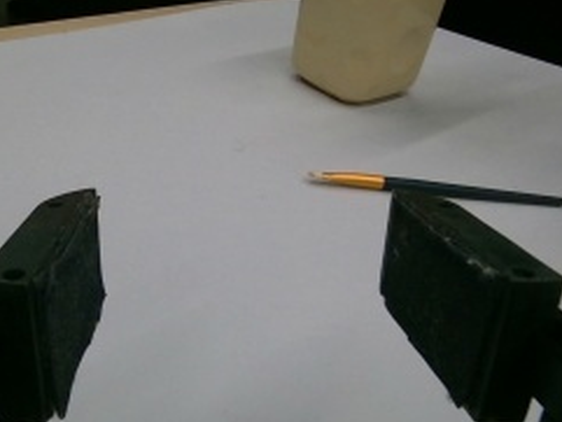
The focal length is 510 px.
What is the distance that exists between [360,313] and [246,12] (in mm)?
452

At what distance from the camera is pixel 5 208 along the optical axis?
0.788 feet

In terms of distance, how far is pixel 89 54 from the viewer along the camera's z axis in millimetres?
422

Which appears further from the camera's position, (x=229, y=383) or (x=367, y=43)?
(x=367, y=43)

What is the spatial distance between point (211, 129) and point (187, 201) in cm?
8.7

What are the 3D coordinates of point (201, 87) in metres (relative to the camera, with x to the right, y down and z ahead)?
(-0.063, -0.097, 0.396)

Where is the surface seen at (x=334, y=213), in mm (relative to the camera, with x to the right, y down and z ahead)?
(28, 1, 282)

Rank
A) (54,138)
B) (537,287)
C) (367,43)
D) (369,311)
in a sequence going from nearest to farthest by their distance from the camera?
(537,287)
(369,311)
(54,138)
(367,43)

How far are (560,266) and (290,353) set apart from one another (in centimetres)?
15.8

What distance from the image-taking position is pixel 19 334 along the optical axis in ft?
0.23

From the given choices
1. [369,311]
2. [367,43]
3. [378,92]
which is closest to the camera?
[369,311]

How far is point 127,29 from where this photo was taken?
485 millimetres

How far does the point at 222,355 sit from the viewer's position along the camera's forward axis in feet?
0.63

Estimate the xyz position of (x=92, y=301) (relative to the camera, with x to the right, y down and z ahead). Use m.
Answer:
(-0.037, 0.018, 0.094)

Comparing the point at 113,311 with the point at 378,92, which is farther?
the point at 378,92

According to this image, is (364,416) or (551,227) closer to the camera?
(364,416)

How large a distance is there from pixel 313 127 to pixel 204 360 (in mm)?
218

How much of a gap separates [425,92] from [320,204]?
215mm

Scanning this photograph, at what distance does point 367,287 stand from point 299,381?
6.5 cm

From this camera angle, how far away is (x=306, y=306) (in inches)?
8.68

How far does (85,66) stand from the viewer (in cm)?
39.9

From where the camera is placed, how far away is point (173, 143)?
0.32 meters

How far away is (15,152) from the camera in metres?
0.28
